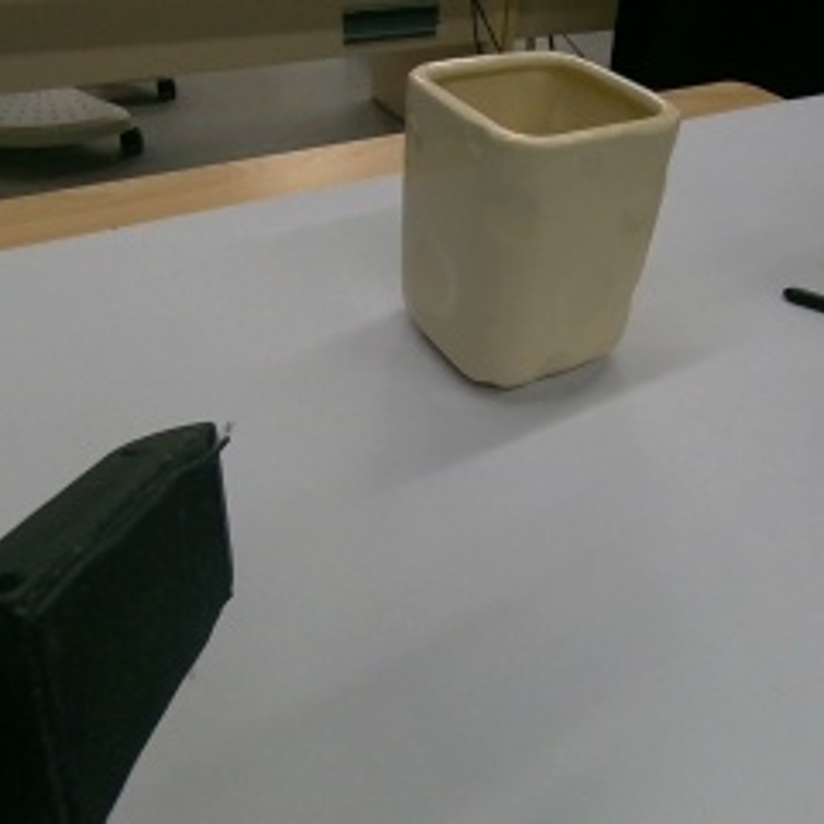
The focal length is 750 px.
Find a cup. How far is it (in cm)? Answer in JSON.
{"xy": [485, 272], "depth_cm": 26.3}
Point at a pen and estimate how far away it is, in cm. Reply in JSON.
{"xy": [808, 300], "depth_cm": 37.6}
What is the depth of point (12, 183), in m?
1.59
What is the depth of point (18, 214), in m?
0.41
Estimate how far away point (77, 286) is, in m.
0.33
